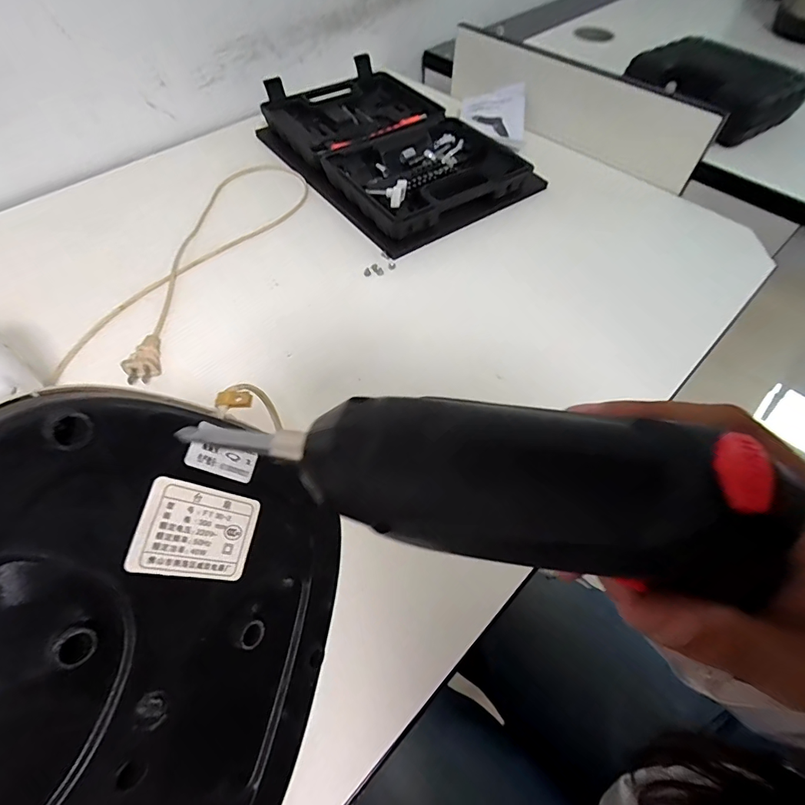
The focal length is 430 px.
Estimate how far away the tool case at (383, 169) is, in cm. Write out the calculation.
Edge pixels: (264, 80), (545, 187)
Actual span ≈ 40.6 cm
Span in the image = √((545 − 264)² + (187 − 80)²) = 301 px
Distance = focal length × actual span ÷ span in the image = 430 × 40.6 ÷ 301 = 58.0 cm
